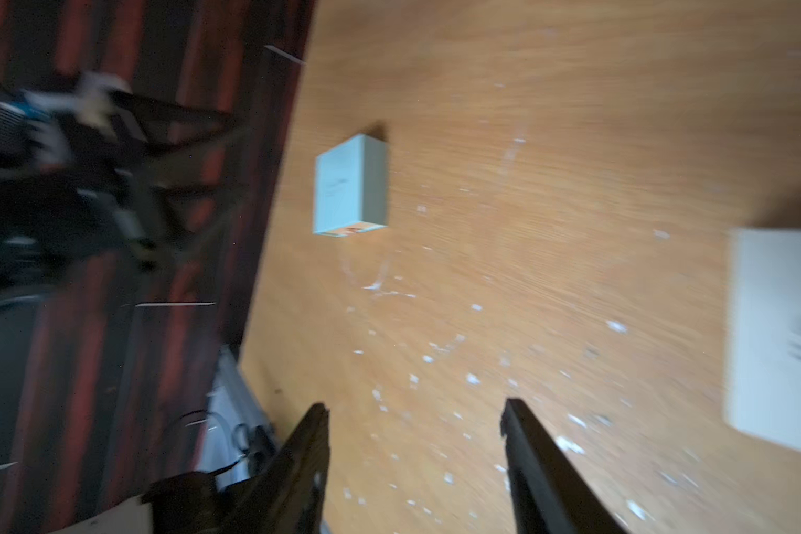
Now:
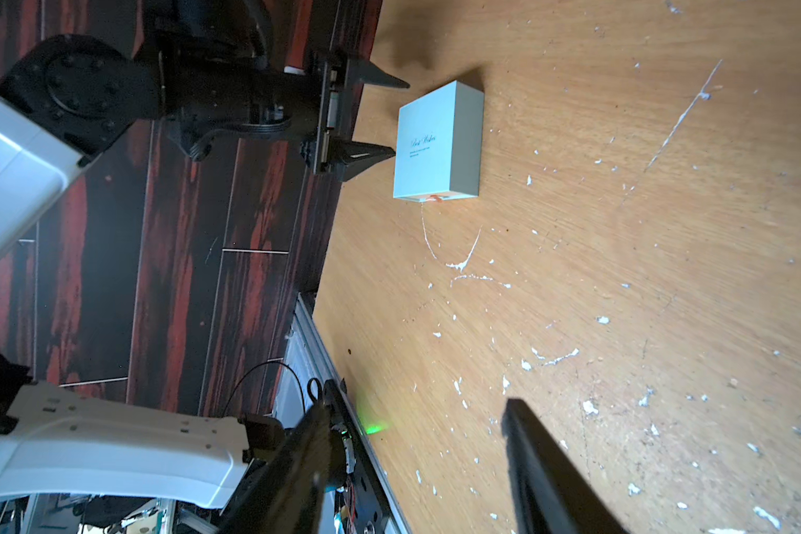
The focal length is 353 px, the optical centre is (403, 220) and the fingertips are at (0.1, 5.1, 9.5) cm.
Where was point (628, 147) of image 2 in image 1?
[481, 177]
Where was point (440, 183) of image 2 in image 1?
[352, 216]
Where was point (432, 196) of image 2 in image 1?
[348, 229]
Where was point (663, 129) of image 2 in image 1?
[500, 163]
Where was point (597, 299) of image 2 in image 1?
[471, 292]
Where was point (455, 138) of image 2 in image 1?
[363, 179]
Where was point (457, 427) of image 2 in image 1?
[378, 432]
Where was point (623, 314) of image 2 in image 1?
[488, 299]
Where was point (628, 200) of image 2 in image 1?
[483, 215]
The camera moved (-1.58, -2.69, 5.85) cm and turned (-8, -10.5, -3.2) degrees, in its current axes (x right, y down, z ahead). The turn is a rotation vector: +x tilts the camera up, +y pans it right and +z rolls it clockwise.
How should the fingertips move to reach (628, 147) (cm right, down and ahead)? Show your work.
Same point in image 1: (481, 177)
Lens distortion: small
With the camera's turn undone = (481, 177) rotated by (8, 10.5, 3.2) degrees = (560, 128)
Shift in x = 560 - 628 = -68 px
Pixels from centre = 560 - 403 = 157 px
Depth = (focal length × move right - pixels from centre × move ahead) / shift = (353 × (-1.58) - 157 × 5.85) / (-68) = (-557.74 - 918.45) / (-68) = -1476.19 / (-68) = 21.7 cm
Right of the camera ≈ 13.8 cm
Down from the camera ≈ -4.2 cm
From the fingertips = (right, down, depth) - fingertips = (13.8, -4.2, 21.7) - (0.1, 5.1, 9.5) = (13.7, -9.3, 12.2) cm
Between the fingers? no
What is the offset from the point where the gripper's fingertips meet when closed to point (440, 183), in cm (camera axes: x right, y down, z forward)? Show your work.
Same point in image 1: (352, 216)
Lens distortion: small
With the camera's turn undone = (352, 216) rotated by (8, 10.5, 3.2) degrees = (419, 165)
Shift in x = 419 - 440 = -21 px
Pixels from centre = 419 - 403 = 16 px
Depth = (focal length × move right - pixels from centre × move ahead) / shift = (353 × (-1.58) - 16 × 5.85) / (-21) = (-557.74 - 93.6) / (-21) = -651.34 / (-21) = 31.0 cm
Right of the camera ≈ 3.2 cm
Down from the camera ≈ -3.0 cm
From the fingertips = (right, down, depth) - fingertips = (3.2, -3.0, 31.0) - (0.1, 5.1, 9.5) = (3.1, -8.1, 21.5) cm
Between the fingers? no
